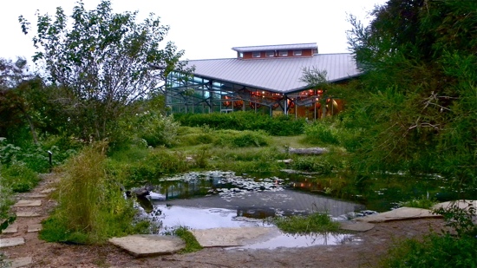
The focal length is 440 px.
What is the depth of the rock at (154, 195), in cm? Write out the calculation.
Edges: (147, 195), (165, 200)
True span: about 36.0 cm
Span in pixels = sqrt((165 - 147)^2 + (200 - 195)^2) = 19 px
Depth = focal length * true span / span in pixels = 440 * 36.0 / 19 = 833.7 cm
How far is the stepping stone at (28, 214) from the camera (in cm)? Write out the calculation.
Edges: (16, 214), (40, 214)
True span: about 32.2 cm
Span in pixels = 40 - 16 = 24 px
Depth = focal length * true span / span in pixels = 440 * 32.2 / 24 = 590.3 cm
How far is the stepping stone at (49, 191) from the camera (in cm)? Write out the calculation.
Edges: (40, 192), (55, 189)
True span: about 26.1 cm
Span in pixels = sqrt((55 - 40)^2 + (192 - 189)^2) = 15 px
Depth = focal length * true span / span in pixels = 440 * 26.1 / 15 = 765.6 cm
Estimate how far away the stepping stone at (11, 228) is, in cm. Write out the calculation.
Edges: (2, 230), (17, 229)
True span: about 17.6 cm
Span in pixels = sqrt((17 - 2)^2 + (230 - 229)^2) = 15 px
Depth = focal length * true span / span in pixels = 440 * 17.6 / 15 = 516.3 cm
